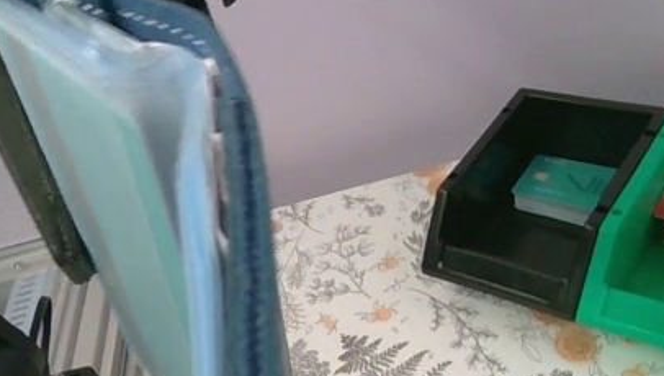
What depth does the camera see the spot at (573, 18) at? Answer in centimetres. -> 67.4 centimetres
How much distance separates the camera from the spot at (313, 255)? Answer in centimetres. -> 63.4 centimetres
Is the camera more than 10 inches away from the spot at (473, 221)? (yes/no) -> yes
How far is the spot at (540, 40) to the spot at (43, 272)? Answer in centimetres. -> 54.0 centimetres
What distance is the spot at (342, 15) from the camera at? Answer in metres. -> 0.643 metres
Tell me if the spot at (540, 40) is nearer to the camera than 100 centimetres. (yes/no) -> yes
